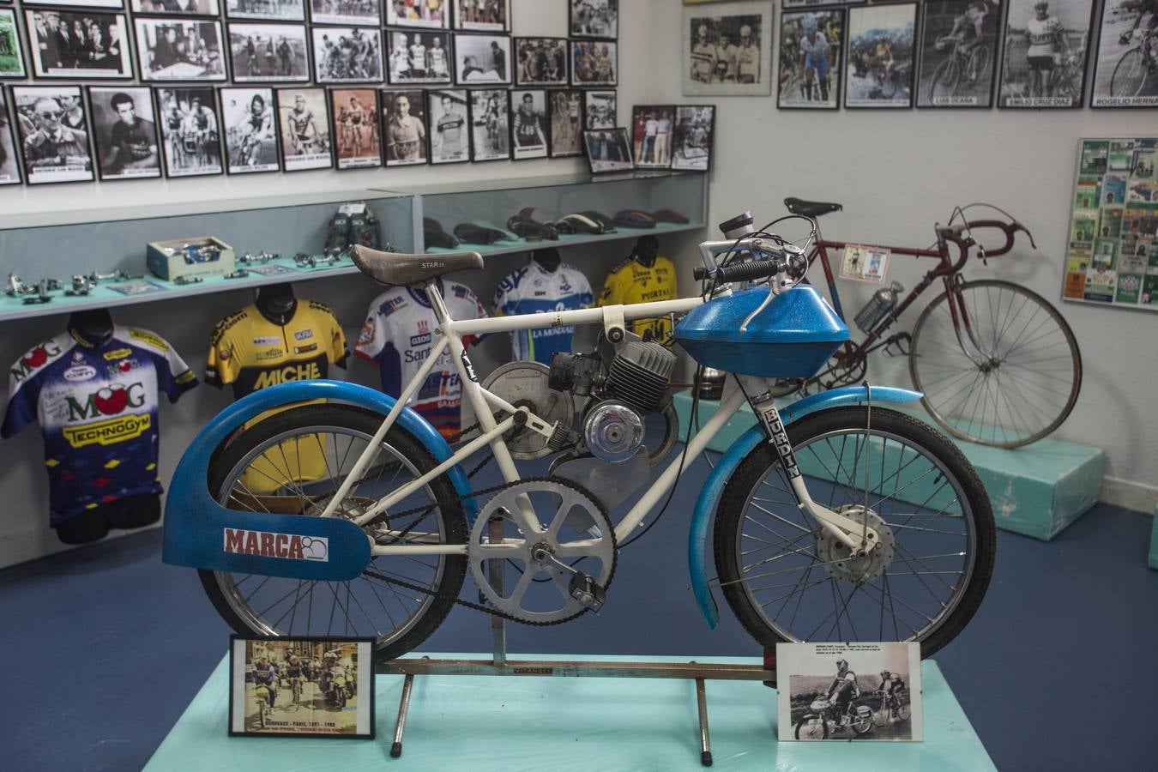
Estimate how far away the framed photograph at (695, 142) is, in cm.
516.8
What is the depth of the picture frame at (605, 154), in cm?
520.7
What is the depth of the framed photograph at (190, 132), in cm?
386.5
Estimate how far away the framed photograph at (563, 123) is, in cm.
507.0
